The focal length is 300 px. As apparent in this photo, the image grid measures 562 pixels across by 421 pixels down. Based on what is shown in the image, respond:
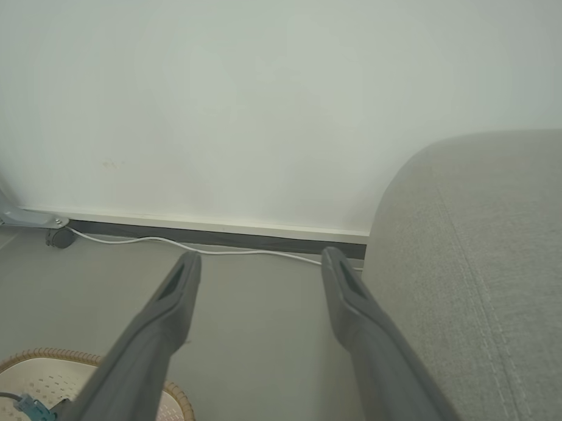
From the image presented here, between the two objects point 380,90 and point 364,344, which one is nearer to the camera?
point 364,344

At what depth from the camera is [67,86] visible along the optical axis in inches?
21.84

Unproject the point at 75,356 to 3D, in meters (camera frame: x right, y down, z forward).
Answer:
(-0.251, 0.178, 0.329)

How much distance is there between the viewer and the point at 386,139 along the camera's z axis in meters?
0.52

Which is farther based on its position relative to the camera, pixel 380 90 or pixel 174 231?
pixel 174 231

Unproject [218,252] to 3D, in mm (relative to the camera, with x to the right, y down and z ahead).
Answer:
(-154, 102, 710)

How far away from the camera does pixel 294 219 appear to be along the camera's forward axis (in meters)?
0.66

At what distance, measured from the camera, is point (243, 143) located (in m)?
0.57

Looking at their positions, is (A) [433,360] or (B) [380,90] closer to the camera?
(A) [433,360]

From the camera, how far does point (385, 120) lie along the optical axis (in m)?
0.51

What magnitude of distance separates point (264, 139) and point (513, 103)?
0.38 meters

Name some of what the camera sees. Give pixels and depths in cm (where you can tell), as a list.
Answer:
- wall (257, 98): 51.7 cm
- white cable (232, 253)

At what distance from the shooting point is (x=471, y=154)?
30.8 centimetres

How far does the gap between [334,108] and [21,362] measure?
22.58 inches

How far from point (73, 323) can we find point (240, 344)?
1.147 feet

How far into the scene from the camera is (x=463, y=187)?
26.5 centimetres

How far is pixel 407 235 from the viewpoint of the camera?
282mm

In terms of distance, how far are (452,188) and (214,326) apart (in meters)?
0.45
